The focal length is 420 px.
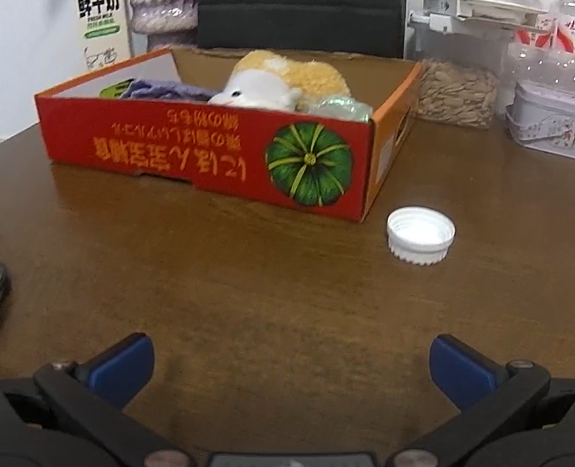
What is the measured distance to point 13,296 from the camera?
0.214 m

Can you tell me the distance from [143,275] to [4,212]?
0.175 m

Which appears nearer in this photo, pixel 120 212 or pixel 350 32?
pixel 120 212

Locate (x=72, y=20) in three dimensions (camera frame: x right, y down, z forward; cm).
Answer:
(-42.3, -41.9, 67.7)

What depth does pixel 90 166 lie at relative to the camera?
357mm

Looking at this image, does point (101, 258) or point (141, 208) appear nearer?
point (101, 258)

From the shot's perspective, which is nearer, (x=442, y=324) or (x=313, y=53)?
(x=442, y=324)

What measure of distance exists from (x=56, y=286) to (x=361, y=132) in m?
0.201

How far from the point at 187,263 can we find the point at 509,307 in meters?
0.183

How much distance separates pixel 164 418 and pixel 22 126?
101.1 cm

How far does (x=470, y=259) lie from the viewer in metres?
0.240

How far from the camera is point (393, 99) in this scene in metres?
0.275

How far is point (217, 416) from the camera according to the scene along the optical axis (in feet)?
0.518

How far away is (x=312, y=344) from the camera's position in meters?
0.190

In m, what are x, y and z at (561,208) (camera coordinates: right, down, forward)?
(0.225, -0.021, 0.296)

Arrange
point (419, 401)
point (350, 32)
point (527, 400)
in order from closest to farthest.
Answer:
1. point (527, 400)
2. point (419, 401)
3. point (350, 32)

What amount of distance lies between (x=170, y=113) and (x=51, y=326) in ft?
0.545

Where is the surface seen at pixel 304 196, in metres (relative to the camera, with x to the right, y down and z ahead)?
(0.011, -0.025, 0.279)

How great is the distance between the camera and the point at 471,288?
21.9 centimetres

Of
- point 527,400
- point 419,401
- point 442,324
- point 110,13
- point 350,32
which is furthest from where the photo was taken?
point 110,13

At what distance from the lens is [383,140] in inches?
10.58

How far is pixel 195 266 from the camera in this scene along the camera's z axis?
0.239 m

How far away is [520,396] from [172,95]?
0.357 meters
